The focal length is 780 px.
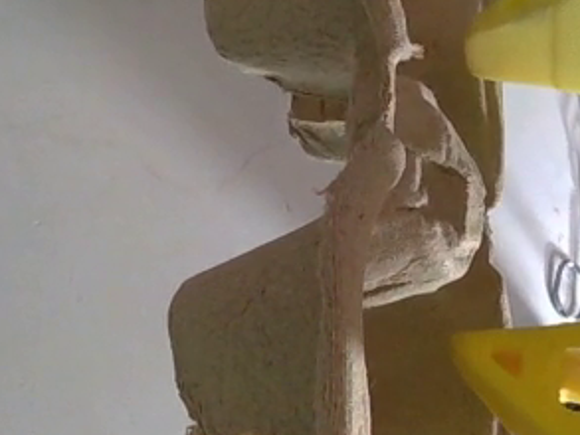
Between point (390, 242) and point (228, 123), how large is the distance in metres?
0.292

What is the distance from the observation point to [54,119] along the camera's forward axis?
13.98 inches

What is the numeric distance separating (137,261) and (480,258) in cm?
22.4

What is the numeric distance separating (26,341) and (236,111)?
167 mm

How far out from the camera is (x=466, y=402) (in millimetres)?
159

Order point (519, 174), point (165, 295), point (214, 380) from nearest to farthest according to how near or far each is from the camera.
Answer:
point (214, 380)
point (165, 295)
point (519, 174)

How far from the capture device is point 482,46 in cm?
17.6

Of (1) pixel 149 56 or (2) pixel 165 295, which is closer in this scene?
(2) pixel 165 295

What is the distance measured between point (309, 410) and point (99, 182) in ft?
0.900

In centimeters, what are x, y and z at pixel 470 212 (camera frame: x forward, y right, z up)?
(14.5, 3.4, 0.1)

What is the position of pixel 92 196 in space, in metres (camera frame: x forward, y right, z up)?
(0.358, -0.089, 0.009)

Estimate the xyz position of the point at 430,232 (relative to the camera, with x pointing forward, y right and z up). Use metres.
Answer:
(0.138, 0.025, -0.003)

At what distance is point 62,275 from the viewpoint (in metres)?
0.339

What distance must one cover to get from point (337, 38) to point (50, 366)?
0.788 feet

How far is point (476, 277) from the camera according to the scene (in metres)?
0.172

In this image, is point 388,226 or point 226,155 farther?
point 226,155

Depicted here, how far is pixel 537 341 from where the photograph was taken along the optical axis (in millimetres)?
130

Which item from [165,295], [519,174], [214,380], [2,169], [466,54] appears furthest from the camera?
[519,174]

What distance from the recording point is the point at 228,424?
0.122 meters

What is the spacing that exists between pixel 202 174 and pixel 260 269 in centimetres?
28.0

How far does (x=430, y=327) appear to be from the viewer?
6.75 inches

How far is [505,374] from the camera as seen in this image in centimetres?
12.9

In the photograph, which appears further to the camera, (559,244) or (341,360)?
(559,244)
